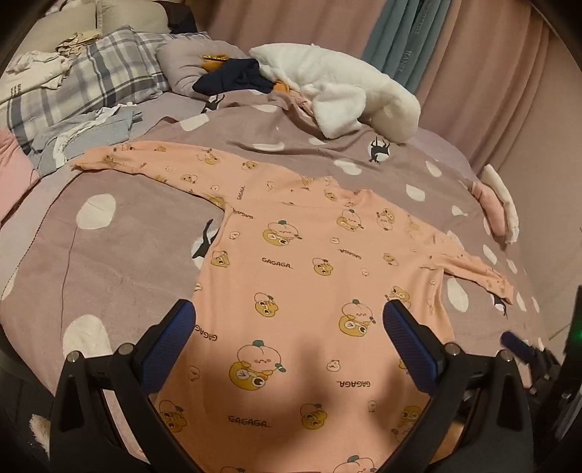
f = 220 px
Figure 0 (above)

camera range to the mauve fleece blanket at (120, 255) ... 18.1 cm
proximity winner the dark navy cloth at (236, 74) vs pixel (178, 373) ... pixel (178, 373)
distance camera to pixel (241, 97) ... 49.0 cm
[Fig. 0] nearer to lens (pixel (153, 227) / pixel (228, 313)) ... pixel (228, 313)
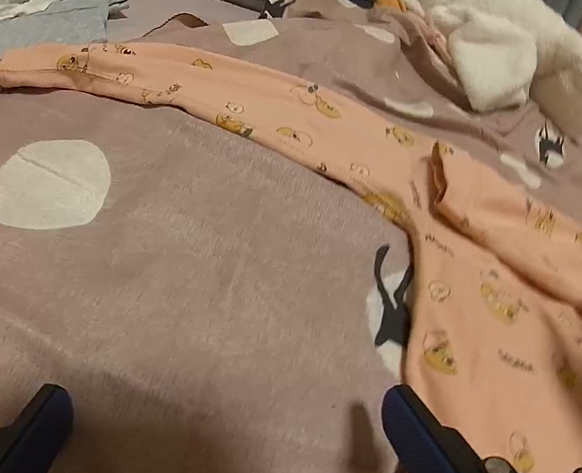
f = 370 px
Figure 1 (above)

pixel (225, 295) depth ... 13.3 cm
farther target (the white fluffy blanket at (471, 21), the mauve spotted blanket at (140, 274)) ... the white fluffy blanket
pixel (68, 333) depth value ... 10.0 cm
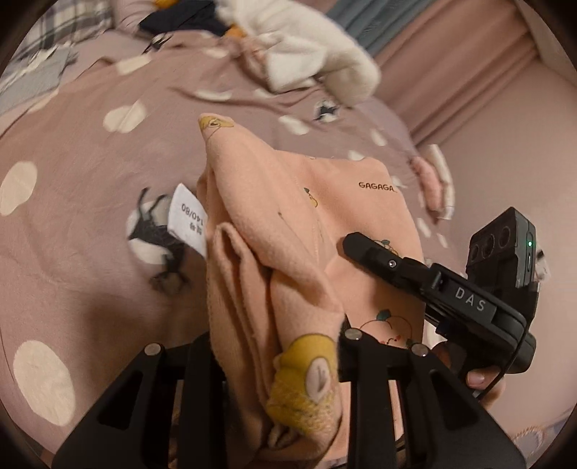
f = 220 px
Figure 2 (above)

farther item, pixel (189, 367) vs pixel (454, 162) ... pixel (454, 162)
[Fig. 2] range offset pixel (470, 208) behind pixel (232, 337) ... 92.3 cm
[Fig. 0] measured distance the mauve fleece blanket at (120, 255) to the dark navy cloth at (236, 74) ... 59.8 cm
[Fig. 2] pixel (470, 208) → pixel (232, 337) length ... 145.8 cm
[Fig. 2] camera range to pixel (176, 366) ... 6.4 cm
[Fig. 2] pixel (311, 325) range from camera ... 6.7 cm
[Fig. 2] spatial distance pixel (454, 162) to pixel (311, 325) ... 167.9 cm
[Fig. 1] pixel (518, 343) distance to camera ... 16.6 cm
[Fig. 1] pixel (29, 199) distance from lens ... 13.2 cm
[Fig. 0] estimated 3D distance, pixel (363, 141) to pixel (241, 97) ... 34.5 cm
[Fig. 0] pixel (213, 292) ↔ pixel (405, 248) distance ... 28.4 cm
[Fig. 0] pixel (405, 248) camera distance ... 32.0 cm
